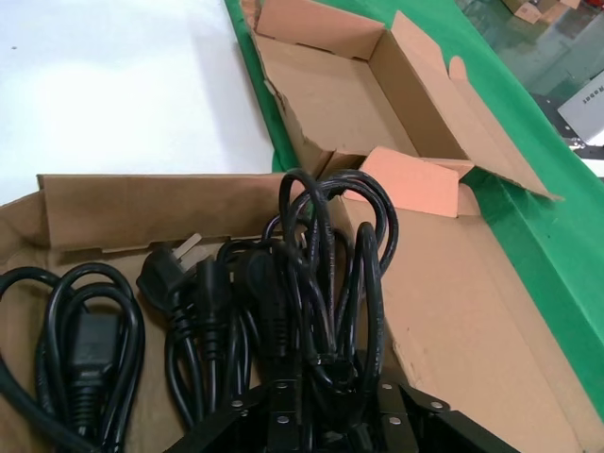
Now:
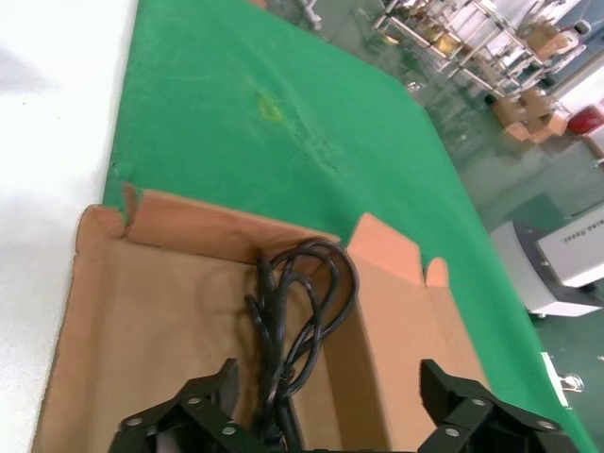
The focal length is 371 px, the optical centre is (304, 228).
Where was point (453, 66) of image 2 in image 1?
out of view
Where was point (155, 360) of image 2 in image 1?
[294, 88]
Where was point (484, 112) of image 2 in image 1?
[490, 2]
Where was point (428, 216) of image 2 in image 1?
[444, 39]
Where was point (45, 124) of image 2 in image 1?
out of view
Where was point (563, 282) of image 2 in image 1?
[587, 142]
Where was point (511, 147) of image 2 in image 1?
[523, 32]
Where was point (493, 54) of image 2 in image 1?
out of view
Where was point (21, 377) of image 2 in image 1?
[233, 89]
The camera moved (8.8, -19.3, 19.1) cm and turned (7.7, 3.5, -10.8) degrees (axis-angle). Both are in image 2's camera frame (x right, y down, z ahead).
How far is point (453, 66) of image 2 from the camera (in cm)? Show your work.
In image 1: out of view, so can't triangulate
Depth by eye ≈ 451.9 cm
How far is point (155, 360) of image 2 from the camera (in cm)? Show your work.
In image 1: (294, 88)
Lens distortion: small
Corrected for the turn = (294, 88) rotated by (-7.7, -3.5, 10.8) degrees = (293, 141)
Shift in y = 141 - 360 = -219 px
Pixels from centre = 141 - 228 = -87 px
Depth = (focal length · move down - pixels from centre · move ahead) / shift = (371 · (-19.3) - (-87) · 19.1) / (-219) = (-7160.3 - (-1661.7)) / (-219) = -5498.6 / (-219) = 25.1 cm
